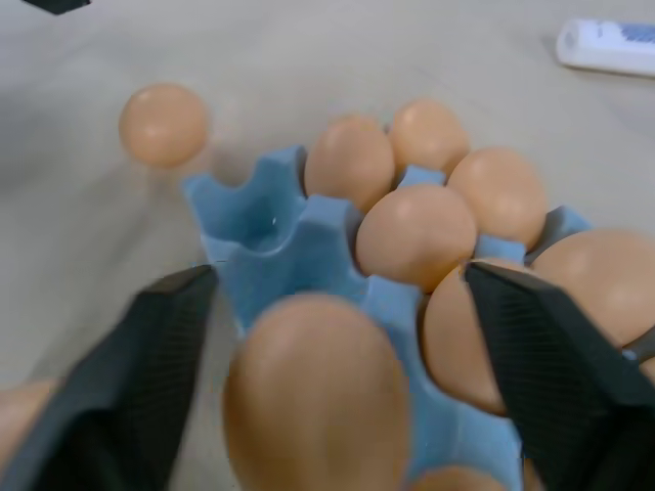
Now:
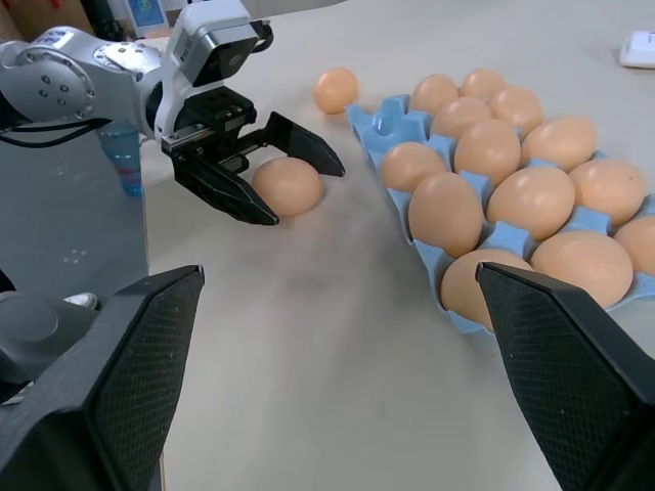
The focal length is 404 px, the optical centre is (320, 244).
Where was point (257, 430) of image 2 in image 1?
out of view
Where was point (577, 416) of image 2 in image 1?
on the gripper
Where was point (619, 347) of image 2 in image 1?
on the gripper
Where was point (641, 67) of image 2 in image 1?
[588, 69]
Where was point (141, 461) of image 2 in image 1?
on the gripper
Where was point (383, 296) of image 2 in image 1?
out of view
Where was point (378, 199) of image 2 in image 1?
hidden
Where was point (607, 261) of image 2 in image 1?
out of view
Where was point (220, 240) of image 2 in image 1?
out of view
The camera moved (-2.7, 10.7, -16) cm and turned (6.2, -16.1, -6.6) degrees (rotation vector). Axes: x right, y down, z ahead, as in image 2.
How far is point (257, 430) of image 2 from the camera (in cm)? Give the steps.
In image 1: out of view, so can't triangulate
Estimated depth ≈ 18.4 cm
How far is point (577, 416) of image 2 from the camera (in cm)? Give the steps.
In image 1: it moves with the camera, so can't triangulate
Estimated depth ≈ 6.5 cm
